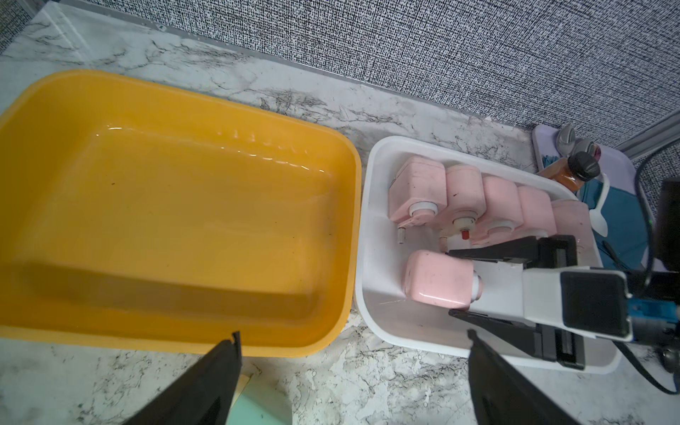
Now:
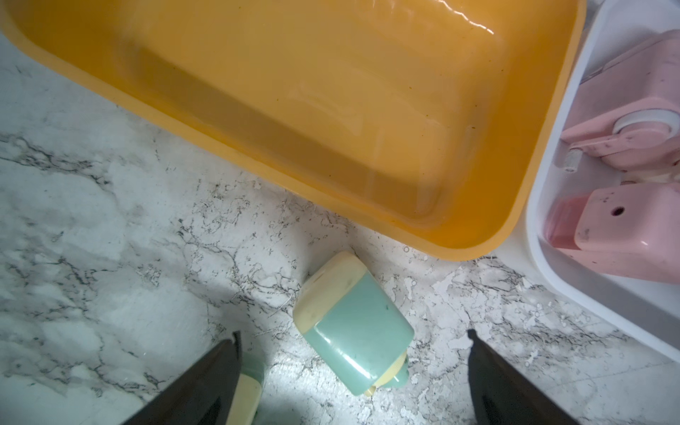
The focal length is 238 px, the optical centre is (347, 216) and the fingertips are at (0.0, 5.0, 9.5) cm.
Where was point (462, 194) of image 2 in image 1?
[331, 286]
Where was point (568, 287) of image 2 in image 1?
[402, 339]
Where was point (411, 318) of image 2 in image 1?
[319, 406]
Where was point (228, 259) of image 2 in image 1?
out of view
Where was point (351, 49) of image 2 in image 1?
[227, 210]
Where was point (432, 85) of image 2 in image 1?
[293, 216]
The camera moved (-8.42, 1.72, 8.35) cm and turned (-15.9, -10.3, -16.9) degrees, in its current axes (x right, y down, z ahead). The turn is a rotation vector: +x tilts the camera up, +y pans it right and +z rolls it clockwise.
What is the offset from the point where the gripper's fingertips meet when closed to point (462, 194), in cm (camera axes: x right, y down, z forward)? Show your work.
Same point in image 1: (331, 286)
Lens distortion: small
With the camera's turn undone = (331, 286) rotated by (15.9, 10.3, 16.9) degrees = (364, 218)
Disparity in x = 364 - 462 = -98 px
Pixels from centre = 364 - 347 = 17 px
Depth = (focal length × move right - pixels from centre × move ahead) / disparity = (238 × (-8.42) - 17 × 8.35) / (-98) = (-2003.96 - 141.95) / (-98) = -2145.91 / (-98) = 21.9 cm
Right of the camera = (x - centre x) × depth / focal length = (462 - 347) × 21.9 / 238 = 10.6 cm
Down from the camera = (y - centre y) × depth / focal length = (194 - 216) × 21.9 / 238 = -2.0 cm
From the fingertips = (right, down, depth) - fingertips = (10.6, -2.0, 21.9) - (0.0, 5.0, 9.5) = (10.6, -7.0, 12.4) cm
Between the fingers? no
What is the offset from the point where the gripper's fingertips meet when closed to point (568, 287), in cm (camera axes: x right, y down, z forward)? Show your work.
Same point in image 1: (402, 339)
Lens distortion: small
With the camera's turn undone = (402, 339) rotated by (15.9, 10.3, 16.9) degrees = (413, 284)
Disparity in x = 413 - 568 = -155 px
Pixels from centre = 413 - 347 = 66 px
Depth = (focal length × move right - pixels from centre × move ahead) / disparity = (238 × (-8.42) - 66 × 8.35) / (-155) = (-2003.96 - 551.1) / (-155) = -2555.06 / (-155) = 16.5 cm
Right of the camera ≈ 15.4 cm
Down from the camera ≈ 4.6 cm
From the fingertips = (right, down, depth) - fingertips = (15.4, 4.6, 16.5) - (0.0, 5.0, 9.5) = (15.4, -0.4, 7.0) cm
Between the fingers? no
